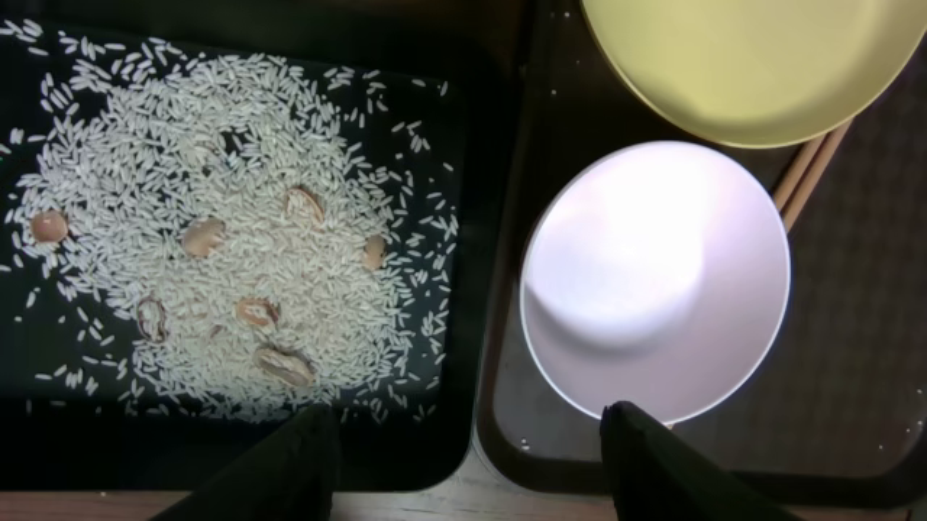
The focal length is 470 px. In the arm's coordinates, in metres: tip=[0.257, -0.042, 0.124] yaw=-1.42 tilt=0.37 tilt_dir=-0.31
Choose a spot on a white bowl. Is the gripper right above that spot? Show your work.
White bowl: at (655, 287)
Going straight down, the gripper lands at: (417, 297)
Offset right in the picture: about 0.120 m
Offset up in the picture: about 0.003 m
Picture right, in the arm's axes = (cos(yaw), sin(yaw)) = (cos(-1.42), sin(-1.42)) = (0.150, -0.989)
Picture up, in the arm's axes = (-sin(yaw), cos(yaw)) = (0.989, 0.150)
Move = offset right * picture right + offset up * picture up = 0.120 * (0.150, -0.989) + 0.003 * (0.989, 0.150) = (0.021, -0.118) m
New position = tip + move = (0.257, -0.042) + (0.021, -0.118) = (0.278, -0.160) m
Length of the move = sqrt(0.021^2 + (-0.118)^2) = 0.120 m
Lined up (within 0.02 m)? 0.120 >= 0.02, so no
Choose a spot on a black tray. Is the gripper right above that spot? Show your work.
Black tray: at (76, 449)
Going straight down, the gripper lands at: (417, 297)
Offset right in the picture: about -0.144 m
Offset up in the picture: about -0.059 m
Picture right, in the arm's axes = (cos(yaw), sin(yaw)) = (cos(-1.42), sin(-1.42)) = (0.150, -0.989)
Picture up, in the arm's axes = (-sin(yaw), cos(yaw)) = (0.989, 0.150)
Move = offset right * picture right + offset up * picture up = -0.144 * (0.150, -0.989) + (-0.059) * (0.989, 0.150) = (-0.080, 0.134) m
New position = tip + move = (0.257, -0.042) + (-0.080, 0.134) = (0.177, 0.092) m
Length of the move = sqrt((-0.080)^2 + 0.134^2) = 0.156 m
Lined up (within 0.02 m)? 0.156 >= 0.02, so no
